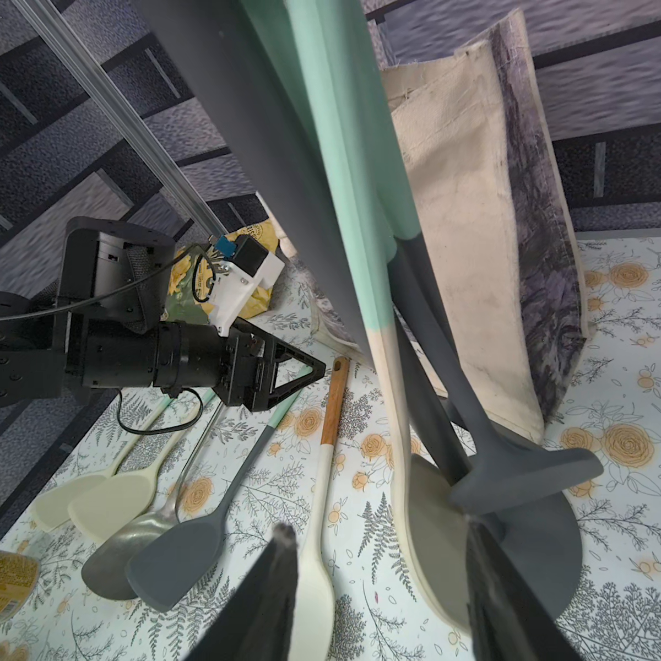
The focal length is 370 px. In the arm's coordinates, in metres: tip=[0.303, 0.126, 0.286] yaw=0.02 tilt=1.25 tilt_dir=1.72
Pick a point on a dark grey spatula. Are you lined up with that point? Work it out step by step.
Dark grey spatula: pixel (528, 476)
Going straight down, the gripper lands at: (512, 657)
Error right in the picture ≈ 0.043 m
Error up in the picture ≈ 0.053 m
Picture right, in the arm's axes = (cos(yaw), sin(yaw)) = (cos(0.02), sin(0.02)) = (1.000, 0.020)
Picture up, in the arm's axes = (-sin(yaw), cos(yaw)) = (-0.020, 1.000)
Move = error right * picture right + error up * picture up = 0.043 * (1.000, 0.020) + 0.053 * (-0.020, 1.000) = (0.042, 0.054) m
Target = tip + move = (0.303, 0.126) + (0.042, 0.054) = (0.345, 0.180) m
Length of the move = sqrt(0.042^2 + 0.054^2) = 0.068 m
Lined up (within 0.02 m)? 0.068 >= 0.02, so no
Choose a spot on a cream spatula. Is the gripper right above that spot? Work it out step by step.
Cream spatula: pixel (425, 544)
Going straight down, the gripper lands at: (512, 657)
Error right in the picture ≈ -0.014 m
Error up in the picture ≈ 0.028 m
Picture right, in the arm's axes = (cos(yaw), sin(yaw)) = (cos(0.02), sin(0.02)) = (1.000, 0.020)
Picture up, in the arm's axes = (-sin(yaw), cos(yaw)) = (-0.020, 1.000)
Move = error right * picture right + error up * picture up = -0.014 * (1.000, 0.020) + 0.028 * (-0.020, 1.000) = (-0.015, 0.028) m
Target = tip + move = (0.303, 0.126) + (-0.015, 0.028) = (0.288, 0.154) m
Length of the move = sqrt((-0.015)^2 + 0.028^2) = 0.032 m
Lined up (within 0.02 m)? 0.032 >= 0.02, so no
